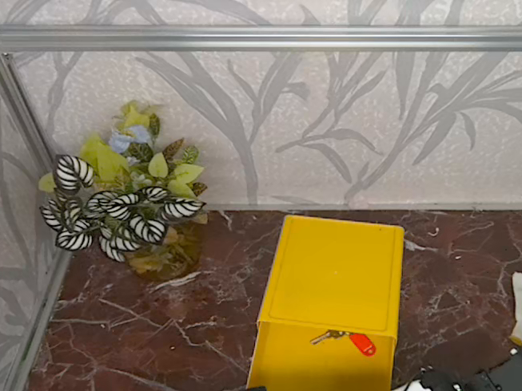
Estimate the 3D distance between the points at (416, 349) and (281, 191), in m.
0.45
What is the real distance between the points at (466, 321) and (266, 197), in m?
0.49
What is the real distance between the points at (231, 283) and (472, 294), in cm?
45.2
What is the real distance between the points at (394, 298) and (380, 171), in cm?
45.7
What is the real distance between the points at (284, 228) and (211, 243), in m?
0.32
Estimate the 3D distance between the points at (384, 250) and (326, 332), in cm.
14.9
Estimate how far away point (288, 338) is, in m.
0.85
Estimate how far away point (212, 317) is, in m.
1.06
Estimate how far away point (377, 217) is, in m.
1.22
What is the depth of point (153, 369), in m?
0.99
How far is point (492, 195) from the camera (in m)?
1.25
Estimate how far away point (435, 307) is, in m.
1.08
